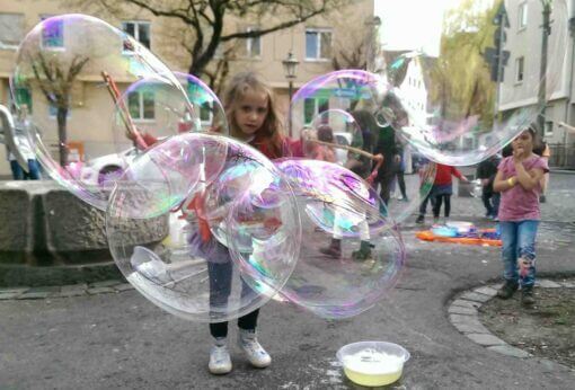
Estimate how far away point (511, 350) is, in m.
3.575
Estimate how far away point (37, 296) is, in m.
4.762
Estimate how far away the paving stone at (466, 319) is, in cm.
418.8
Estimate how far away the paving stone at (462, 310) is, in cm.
441.4
